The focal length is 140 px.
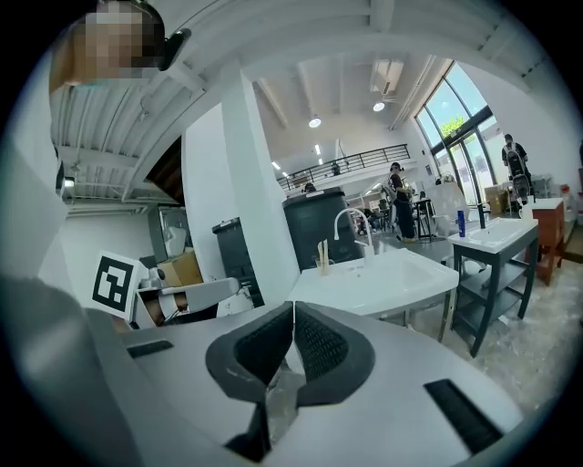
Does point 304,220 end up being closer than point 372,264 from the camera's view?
No

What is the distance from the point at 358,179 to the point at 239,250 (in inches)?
215.94

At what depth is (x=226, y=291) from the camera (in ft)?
0.519

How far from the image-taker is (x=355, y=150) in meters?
5.061

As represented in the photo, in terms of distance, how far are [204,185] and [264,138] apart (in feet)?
3.200

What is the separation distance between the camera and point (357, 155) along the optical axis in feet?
16.580

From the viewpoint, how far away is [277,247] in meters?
0.760

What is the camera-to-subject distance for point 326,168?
220.94 inches

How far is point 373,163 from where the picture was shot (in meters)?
4.991

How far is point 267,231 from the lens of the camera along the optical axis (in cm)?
76.3

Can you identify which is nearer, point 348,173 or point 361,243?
point 361,243

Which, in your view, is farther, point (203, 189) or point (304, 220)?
point (203, 189)

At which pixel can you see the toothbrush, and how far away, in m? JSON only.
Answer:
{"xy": [325, 250], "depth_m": 0.776}

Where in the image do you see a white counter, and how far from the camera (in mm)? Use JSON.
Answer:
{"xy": [392, 279], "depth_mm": 507}

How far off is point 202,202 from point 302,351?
169.5cm

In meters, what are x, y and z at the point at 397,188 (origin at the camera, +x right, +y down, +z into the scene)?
(1.922, -0.864, 2.126)

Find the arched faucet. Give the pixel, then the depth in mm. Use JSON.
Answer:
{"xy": [369, 249], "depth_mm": 731}

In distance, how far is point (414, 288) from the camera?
0.369m

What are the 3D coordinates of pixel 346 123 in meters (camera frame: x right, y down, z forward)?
(2.221, -4.708, 4.665)

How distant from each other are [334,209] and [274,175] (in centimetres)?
51.5
